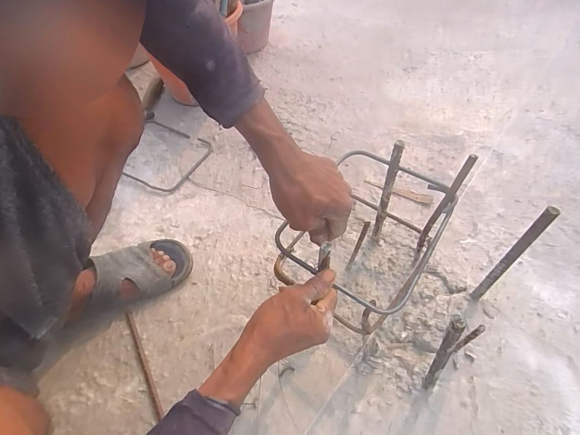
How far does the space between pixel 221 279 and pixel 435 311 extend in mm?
383

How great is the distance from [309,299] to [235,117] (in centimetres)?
20.9

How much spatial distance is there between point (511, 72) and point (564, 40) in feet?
0.84

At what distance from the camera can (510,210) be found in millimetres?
682

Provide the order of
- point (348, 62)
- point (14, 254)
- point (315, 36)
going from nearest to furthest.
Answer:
point (14, 254), point (348, 62), point (315, 36)

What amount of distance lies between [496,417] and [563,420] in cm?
9.1

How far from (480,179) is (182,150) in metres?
0.72

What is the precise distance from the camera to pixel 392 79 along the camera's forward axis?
3.369 ft

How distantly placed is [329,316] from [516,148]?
72.2cm

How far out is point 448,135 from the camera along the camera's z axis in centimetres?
83.8

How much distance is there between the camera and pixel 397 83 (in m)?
1.02

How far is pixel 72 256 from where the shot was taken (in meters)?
0.35

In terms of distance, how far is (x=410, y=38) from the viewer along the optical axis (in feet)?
3.99

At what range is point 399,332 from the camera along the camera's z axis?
535 millimetres

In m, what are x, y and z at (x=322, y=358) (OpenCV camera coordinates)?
(0.052, 0.224, 0.520)

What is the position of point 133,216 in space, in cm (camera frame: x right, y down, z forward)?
(-35.0, -0.2, 73.0)

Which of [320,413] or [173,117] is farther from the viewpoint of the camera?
[173,117]

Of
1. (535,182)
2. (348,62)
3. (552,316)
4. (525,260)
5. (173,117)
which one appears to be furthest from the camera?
(348,62)

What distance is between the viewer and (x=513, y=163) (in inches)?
30.23

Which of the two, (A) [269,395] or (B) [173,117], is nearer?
(A) [269,395]

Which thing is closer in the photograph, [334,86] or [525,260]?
[525,260]

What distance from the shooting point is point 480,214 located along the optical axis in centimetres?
67.7

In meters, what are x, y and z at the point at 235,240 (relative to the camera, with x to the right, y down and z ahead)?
(-0.112, 0.047, 0.672)
